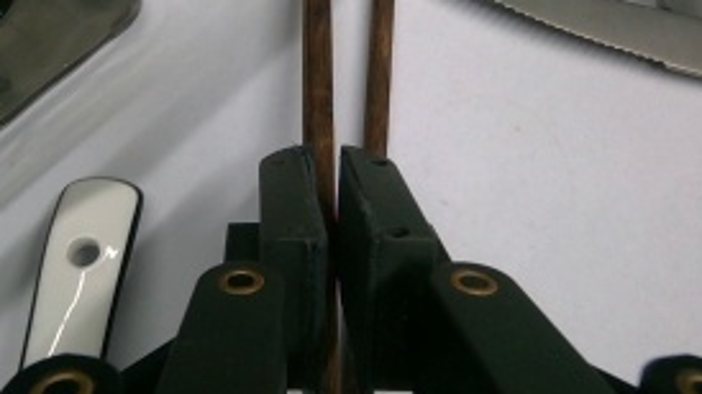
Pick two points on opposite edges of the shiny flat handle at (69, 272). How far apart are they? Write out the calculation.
Real span ≈ 1.5 cm
Edge pixels: (41, 266), (119, 285)
Apparent span = sqrt((119 - 41)^2 + (285 - 266)^2) = 80 px
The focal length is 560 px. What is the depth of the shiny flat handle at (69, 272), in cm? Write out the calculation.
Depth = focal length * real span / apparent span = 560 * 1.5 / 80 = 10.5 cm
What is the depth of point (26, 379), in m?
0.055
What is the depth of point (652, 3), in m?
0.171
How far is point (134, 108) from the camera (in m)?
0.136
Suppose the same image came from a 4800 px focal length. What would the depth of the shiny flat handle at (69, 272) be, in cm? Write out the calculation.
Depth = focal length * real span / apparent span = 4800 * 1.5 / 80 = 90.0 cm
